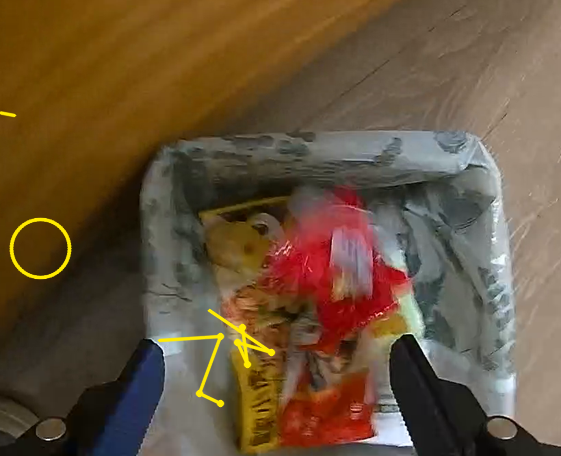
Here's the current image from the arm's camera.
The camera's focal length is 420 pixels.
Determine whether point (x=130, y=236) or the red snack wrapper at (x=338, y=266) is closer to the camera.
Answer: the red snack wrapper at (x=338, y=266)
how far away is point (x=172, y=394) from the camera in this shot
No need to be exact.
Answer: approx. 8 inches
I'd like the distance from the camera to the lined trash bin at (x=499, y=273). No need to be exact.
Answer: approx. 10 inches
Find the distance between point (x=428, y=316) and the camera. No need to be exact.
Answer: approx. 13 inches
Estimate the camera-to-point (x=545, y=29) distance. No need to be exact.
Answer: approx. 21 inches
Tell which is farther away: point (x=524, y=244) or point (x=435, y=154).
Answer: point (x=524, y=244)
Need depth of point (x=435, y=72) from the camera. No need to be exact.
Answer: approx. 19 inches
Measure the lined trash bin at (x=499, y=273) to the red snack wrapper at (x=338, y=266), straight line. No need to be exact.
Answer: approx. 5 inches
